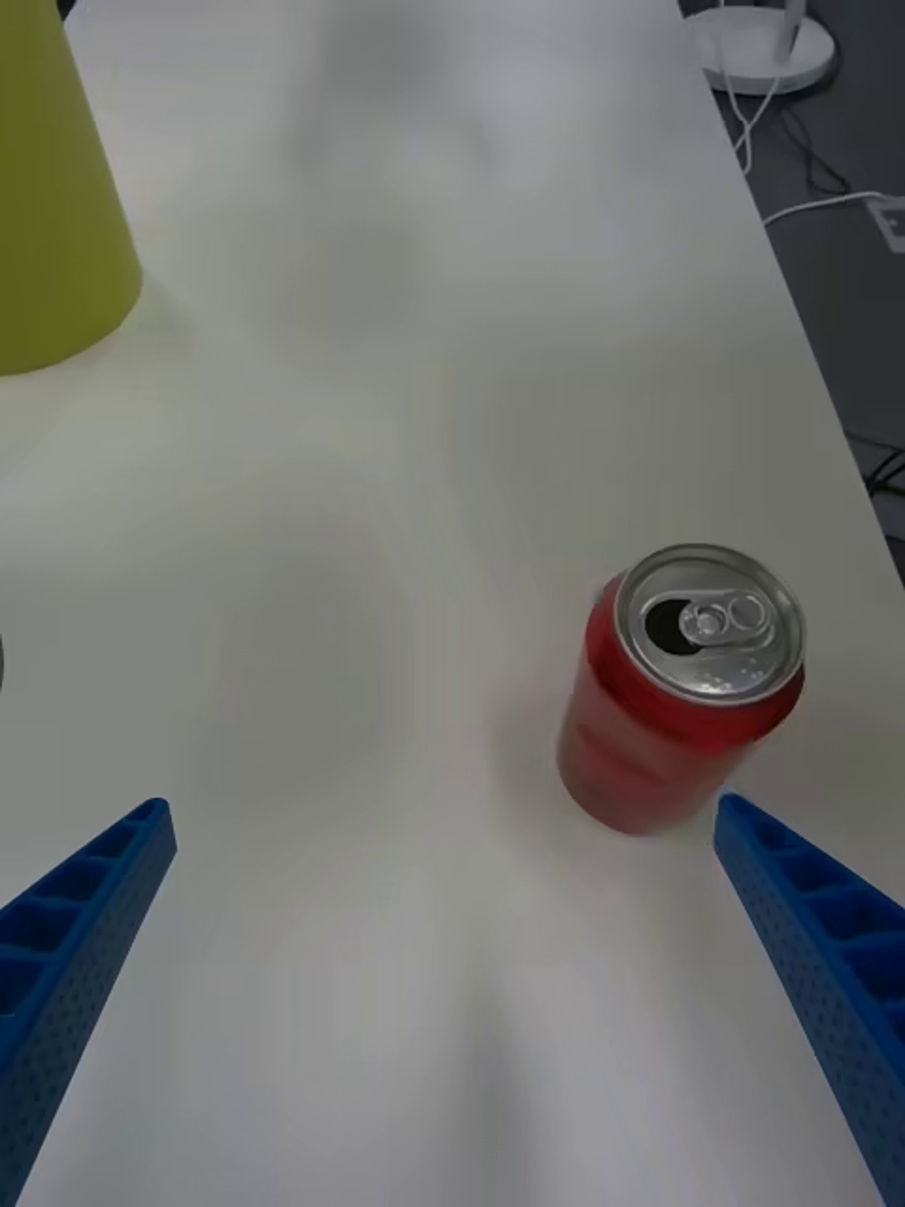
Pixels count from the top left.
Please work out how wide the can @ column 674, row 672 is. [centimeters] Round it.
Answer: 6 centimeters.
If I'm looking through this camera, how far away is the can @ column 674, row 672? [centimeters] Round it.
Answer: 21 centimeters.
